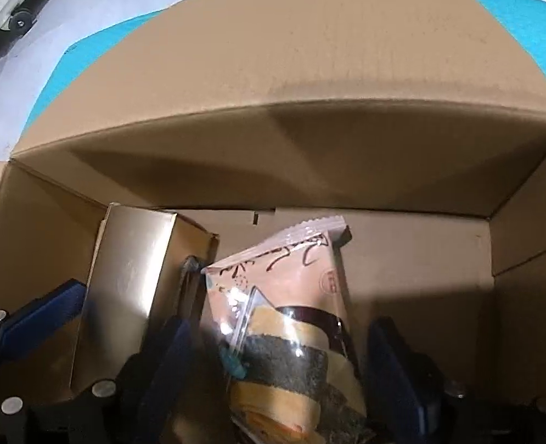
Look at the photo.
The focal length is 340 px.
> Estimate the camera's range to the open cardboard box located at (337, 84). Use millimetres. No need to be exact. Just the number.
83
> If I'm looking through this camera, how far away is the shiny gold carton located at (129, 287)? Use millimetres. No need to be exact. Just the number.
133
> Depth to the surface at (71, 299), please. Use millimetres. No need to be exact. Just the number.
130
> How far away from the viewer does the surface at (256, 209) sit? Use millimetres. No need to be exact. Just the number.
169
> Which is farther out, the surface at (325, 371) or the surface at (447, 224)?
surface at (447, 224)
> What is the distance between the camera and the surface at (147, 370)? Use millimetres. No need to be exact. Just the number.
83
> Tell me the distance from the viewpoint to the surface at (313, 325). Use millimetres. No need to be exact. Just the number.
121
> I'd like the distance from the camera to the surface at (399, 425). Use millimetres. No need to be exact. Just the number.
75
